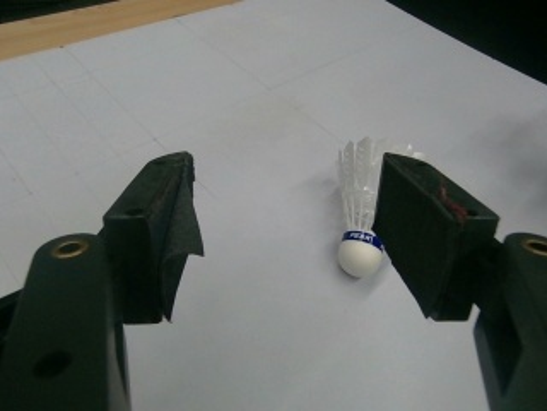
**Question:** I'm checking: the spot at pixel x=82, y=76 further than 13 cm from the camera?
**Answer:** Yes

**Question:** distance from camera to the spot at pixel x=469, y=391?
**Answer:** I'd say 19.6 cm.

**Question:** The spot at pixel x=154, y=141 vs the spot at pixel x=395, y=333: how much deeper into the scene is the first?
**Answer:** 6.4 cm.

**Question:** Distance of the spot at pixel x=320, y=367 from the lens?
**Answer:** Approximately 19.1 cm.

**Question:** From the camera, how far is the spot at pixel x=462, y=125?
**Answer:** Close to 35.3 cm.

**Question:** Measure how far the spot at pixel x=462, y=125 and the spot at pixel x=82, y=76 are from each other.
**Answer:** I get 34.4 cm.

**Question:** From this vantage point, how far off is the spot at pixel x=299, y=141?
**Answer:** Looks like 30.1 cm.

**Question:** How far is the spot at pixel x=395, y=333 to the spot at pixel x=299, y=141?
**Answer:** Approximately 16.1 cm.

